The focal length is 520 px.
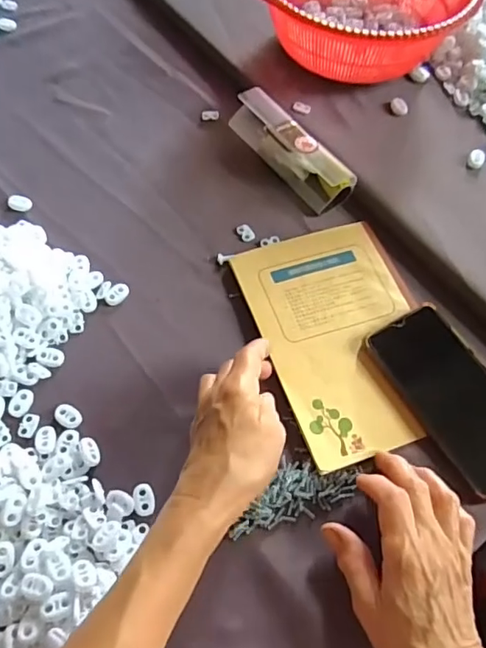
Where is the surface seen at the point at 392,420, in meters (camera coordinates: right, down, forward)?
(0.119, 0.077, 0.413)

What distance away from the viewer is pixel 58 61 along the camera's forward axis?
61.5cm

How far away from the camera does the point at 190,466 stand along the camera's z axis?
320mm

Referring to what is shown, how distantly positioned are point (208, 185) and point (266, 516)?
1.064 ft

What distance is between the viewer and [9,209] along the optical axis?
51.0cm

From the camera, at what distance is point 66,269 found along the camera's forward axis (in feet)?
1.536

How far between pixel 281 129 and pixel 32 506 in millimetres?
403

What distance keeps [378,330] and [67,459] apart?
0.895 ft

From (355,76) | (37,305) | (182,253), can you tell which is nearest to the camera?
(37,305)

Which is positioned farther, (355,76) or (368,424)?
(355,76)

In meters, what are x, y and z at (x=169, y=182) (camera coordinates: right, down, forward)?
(-0.075, -0.144, 0.530)

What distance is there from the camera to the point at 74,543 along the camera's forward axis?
358 millimetres

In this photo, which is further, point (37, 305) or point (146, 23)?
point (146, 23)

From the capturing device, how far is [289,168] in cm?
52.9

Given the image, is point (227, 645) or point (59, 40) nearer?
point (227, 645)

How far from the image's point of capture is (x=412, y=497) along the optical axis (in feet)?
1.144

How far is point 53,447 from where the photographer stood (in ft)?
1.297

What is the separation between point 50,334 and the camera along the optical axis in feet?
1.443

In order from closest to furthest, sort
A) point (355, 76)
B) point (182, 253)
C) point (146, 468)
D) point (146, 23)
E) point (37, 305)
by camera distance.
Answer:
1. point (146, 468)
2. point (37, 305)
3. point (182, 253)
4. point (355, 76)
5. point (146, 23)

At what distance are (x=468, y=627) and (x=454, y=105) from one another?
0.515m

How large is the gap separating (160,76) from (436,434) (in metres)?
0.529

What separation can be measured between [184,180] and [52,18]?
328 mm

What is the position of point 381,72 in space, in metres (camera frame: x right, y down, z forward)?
(0.154, -0.278, 0.574)
